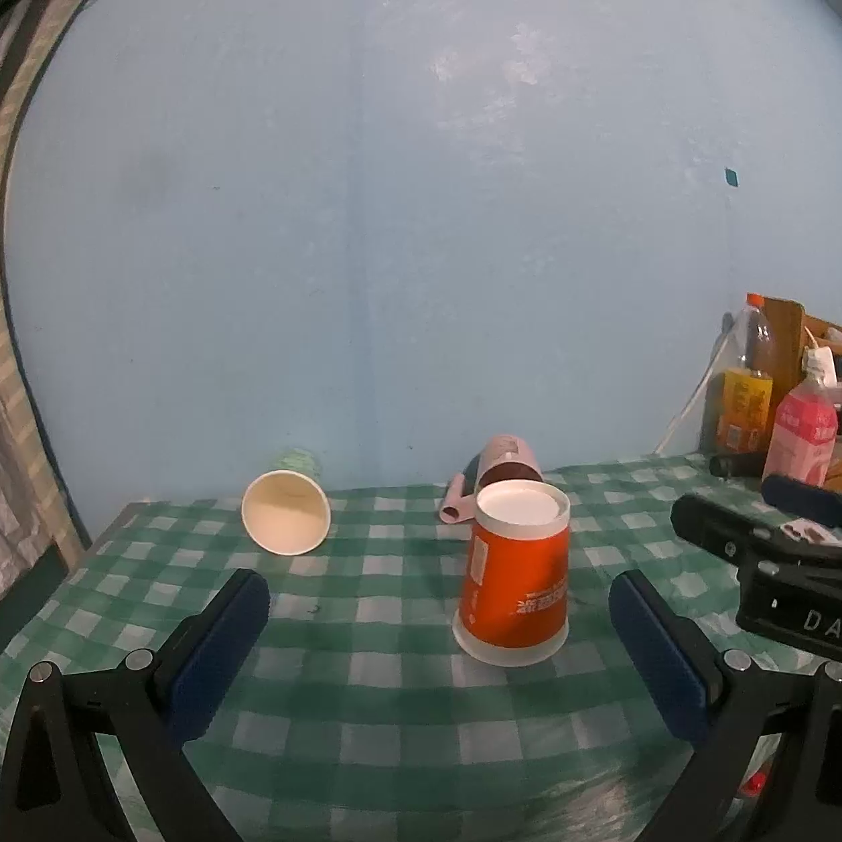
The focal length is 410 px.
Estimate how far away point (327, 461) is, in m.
0.51
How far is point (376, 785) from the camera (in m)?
0.17
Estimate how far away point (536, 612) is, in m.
0.24
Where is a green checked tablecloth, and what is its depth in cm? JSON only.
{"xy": [373, 704], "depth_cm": 22.6}
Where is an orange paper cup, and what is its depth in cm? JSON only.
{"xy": [517, 583], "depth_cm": 23.9}
